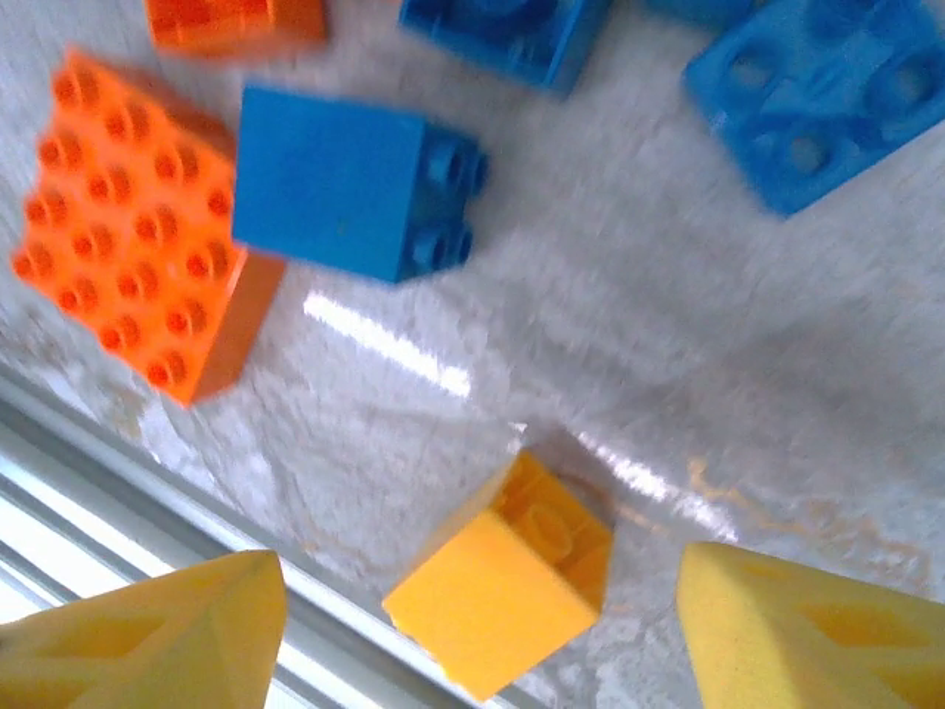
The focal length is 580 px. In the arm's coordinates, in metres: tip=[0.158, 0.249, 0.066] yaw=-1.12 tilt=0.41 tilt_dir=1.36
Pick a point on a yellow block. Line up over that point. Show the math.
Yellow block: at (504, 590)
Going straight down, the gripper lands at: (528, 492)
Gap right in the picture ≈ -0.002 m
Gap up in the picture ≈ -0.017 m
Picture right, in the arm's axes = (cos(yaw), sin(yaw)) = (cos(-1.12), sin(-1.12)) = (0.436, -0.900)
Picture up, in the arm's axes = (-sin(yaw), cos(yaw)) = (0.900, 0.436)
Move = gap right × picture right + gap up × picture up = -0.002 × (0.436, -0.900) + (-0.017) × (0.900, 0.436) = (-0.016, -0.006) m
Goal = tip + move = (0.158, 0.249) + (-0.016, -0.006) = (0.142, 0.243) m
Distance to move = √((-0.016)² + (-0.006)²) = 0.017 m
Lined up before moving (within 0.02 m)? 0.017 < 0.02, so yes
